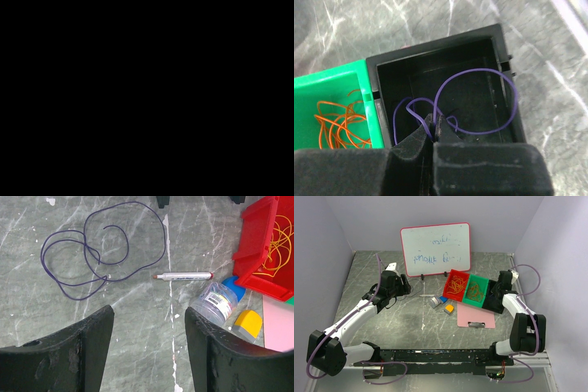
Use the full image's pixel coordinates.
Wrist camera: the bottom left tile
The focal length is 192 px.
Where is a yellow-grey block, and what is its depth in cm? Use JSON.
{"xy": [247, 324], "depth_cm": 34.6}
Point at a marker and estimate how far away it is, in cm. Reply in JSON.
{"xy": [183, 275], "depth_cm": 32.2}
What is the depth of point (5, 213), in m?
0.254
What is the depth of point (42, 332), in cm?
26.0
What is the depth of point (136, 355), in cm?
29.9
